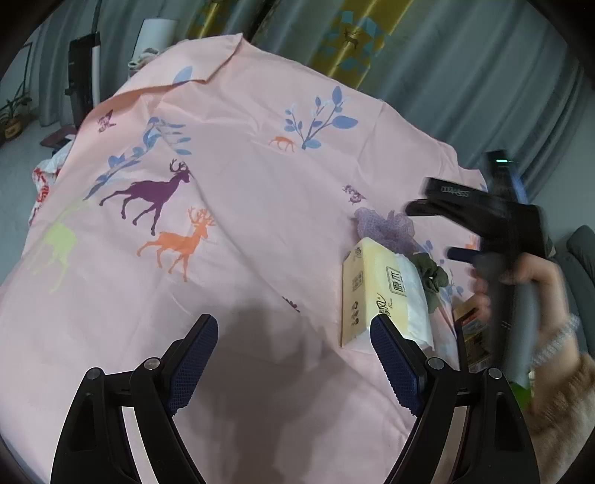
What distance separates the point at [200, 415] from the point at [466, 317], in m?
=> 0.389 m
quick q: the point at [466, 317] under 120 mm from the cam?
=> nope
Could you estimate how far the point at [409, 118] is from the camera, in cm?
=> 79.1 cm
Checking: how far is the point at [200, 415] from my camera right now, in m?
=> 0.118 m
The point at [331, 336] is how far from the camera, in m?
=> 0.210 m
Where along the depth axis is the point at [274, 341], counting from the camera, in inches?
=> 7.1 in
